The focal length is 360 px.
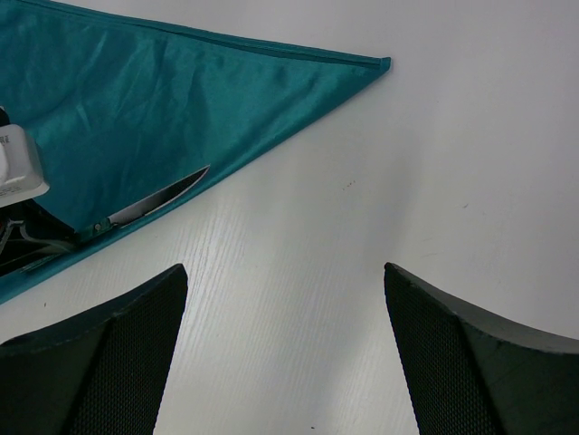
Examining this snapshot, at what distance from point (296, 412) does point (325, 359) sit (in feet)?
0.19

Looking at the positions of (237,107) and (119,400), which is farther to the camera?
(237,107)

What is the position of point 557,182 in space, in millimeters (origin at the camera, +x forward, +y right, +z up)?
(307, 237, 31)

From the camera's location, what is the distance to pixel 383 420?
0.32 meters

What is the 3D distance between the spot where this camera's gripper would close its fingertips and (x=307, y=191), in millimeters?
198

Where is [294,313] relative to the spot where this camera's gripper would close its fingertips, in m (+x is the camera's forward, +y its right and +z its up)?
(0.188, 0.008, -0.069)

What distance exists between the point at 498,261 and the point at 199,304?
0.28 m

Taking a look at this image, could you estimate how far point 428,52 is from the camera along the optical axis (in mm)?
329

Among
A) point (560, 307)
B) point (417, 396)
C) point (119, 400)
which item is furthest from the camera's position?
point (560, 307)

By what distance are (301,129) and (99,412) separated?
0.978 ft

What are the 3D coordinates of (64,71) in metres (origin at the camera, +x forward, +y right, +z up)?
(0.386, -0.246, 0.162)

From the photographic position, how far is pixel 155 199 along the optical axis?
361 millimetres

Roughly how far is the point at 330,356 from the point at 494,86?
11.42 inches

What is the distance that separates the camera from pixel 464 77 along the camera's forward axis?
32.3 cm

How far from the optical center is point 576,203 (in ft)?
1.00

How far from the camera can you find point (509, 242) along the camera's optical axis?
0.31m

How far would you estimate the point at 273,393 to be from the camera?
1.105 feet

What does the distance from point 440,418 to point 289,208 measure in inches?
10.18

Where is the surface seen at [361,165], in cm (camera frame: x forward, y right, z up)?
(33.4, 6.9, 5.0)

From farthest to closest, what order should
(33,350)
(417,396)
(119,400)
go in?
(417,396) → (119,400) → (33,350)

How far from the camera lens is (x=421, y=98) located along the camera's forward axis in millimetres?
328

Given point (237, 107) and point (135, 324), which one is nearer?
point (135, 324)

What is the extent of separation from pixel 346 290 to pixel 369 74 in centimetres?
20.3

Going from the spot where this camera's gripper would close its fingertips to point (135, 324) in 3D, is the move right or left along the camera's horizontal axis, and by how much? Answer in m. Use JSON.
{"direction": "left", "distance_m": 0.041}

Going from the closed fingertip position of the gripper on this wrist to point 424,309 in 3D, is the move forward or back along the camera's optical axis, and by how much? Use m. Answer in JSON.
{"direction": "back", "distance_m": 0.045}

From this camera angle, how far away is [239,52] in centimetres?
35.5

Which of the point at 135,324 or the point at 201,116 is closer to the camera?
the point at 135,324
